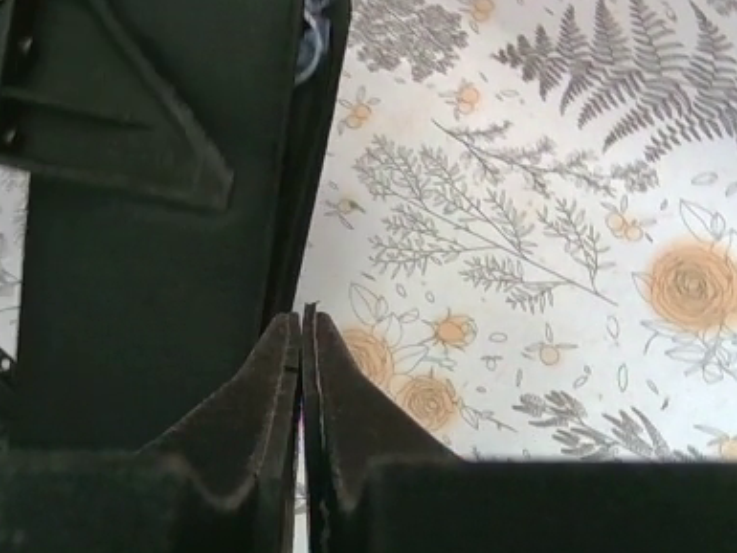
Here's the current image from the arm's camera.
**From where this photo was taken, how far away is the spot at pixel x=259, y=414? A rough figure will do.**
I'd say 0.09 m.

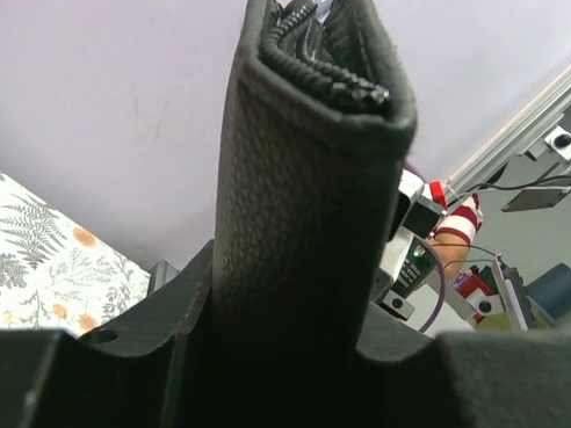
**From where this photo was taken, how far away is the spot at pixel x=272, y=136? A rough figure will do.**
I'd say 0.06 m.

